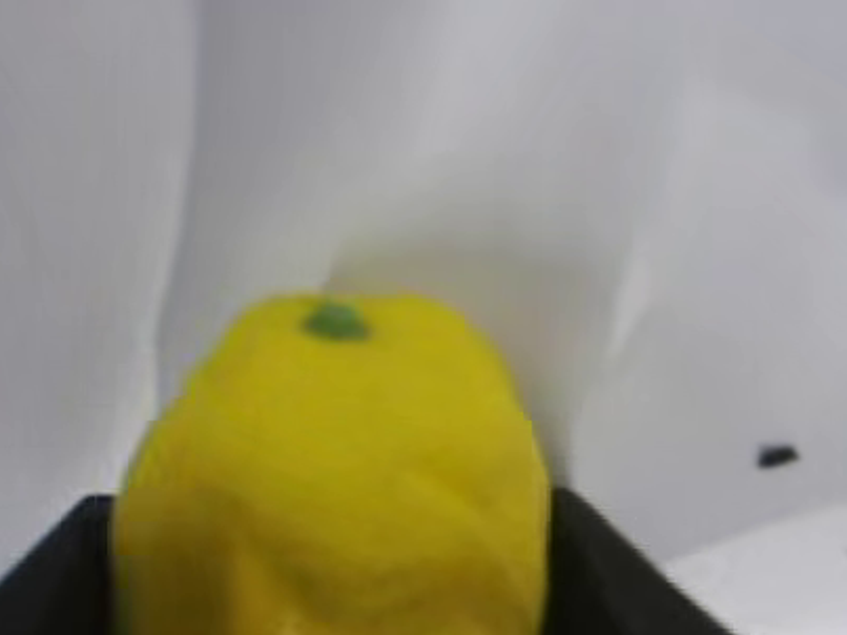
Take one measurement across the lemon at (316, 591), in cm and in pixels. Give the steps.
Physical size ≈ 4.3 cm
Endpoints: (116, 591), (545, 591)
Size in the image = 545 − 116 = 429 px
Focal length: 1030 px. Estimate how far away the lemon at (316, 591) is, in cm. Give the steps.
Depth = focal length × physical size ÷ size in the image = 1030 × 4.3 ÷ 429 = 10.3 cm
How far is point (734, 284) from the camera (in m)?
0.112
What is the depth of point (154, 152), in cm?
12.7
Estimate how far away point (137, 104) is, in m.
0.126
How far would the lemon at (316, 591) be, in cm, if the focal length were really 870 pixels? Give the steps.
Depth = focal length × physical size ÷ size in the image = 870 × 4.3 ÷ 429 = 8.7 cm
